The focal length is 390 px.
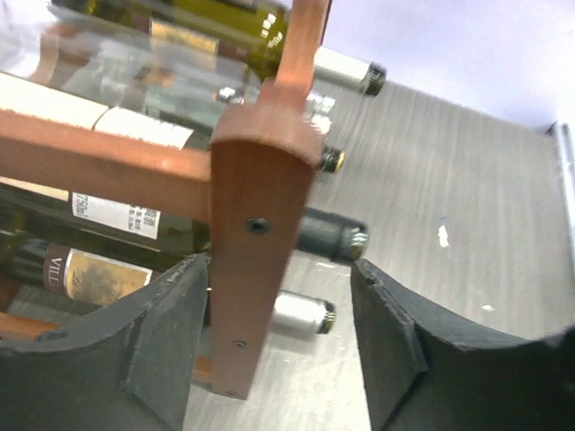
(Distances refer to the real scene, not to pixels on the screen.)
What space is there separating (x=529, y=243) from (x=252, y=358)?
386 millimetres

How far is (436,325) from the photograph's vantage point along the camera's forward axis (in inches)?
3.14

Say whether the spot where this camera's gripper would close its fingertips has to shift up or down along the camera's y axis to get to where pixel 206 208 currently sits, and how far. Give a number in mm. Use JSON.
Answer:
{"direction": "up", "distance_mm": 21}

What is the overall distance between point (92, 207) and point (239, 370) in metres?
0.135

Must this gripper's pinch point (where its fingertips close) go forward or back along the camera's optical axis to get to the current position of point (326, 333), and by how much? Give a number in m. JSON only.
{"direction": "forward", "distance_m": 0.171}

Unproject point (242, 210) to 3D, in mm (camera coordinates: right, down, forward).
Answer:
(-14, -2, 122)

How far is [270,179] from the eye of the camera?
4.30 inches

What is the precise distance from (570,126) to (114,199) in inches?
28.54

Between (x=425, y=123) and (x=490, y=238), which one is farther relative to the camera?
(x=425, y=123)

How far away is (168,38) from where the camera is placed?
0.320 metres

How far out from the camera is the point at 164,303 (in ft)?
0.329

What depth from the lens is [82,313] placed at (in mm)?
326

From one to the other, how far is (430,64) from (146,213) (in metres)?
0.579

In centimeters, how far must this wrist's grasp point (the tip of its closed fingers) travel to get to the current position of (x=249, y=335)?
6.9

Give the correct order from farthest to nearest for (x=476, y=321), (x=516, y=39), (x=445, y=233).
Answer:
(x=516, y=39) > (x=445, y=233) > (x=476, y=321)

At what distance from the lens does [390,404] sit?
0.091 meters

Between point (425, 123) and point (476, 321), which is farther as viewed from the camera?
point (425, 123)

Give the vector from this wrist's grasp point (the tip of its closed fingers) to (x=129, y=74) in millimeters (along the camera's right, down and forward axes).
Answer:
(-104, -115, 114)

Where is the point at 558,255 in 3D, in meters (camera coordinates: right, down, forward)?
(0.317, 0.047, 0.452)

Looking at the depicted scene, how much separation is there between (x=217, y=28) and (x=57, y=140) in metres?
0.245

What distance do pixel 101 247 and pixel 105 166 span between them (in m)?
0.180

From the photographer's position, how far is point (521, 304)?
1.319 ft

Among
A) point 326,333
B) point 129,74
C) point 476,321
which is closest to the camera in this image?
point 129,74

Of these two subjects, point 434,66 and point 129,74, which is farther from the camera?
point 434,66

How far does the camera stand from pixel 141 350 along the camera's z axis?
0.278 feet

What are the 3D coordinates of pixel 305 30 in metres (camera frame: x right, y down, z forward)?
(0.008, -0.082, 0.172)

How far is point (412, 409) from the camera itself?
0.075 m
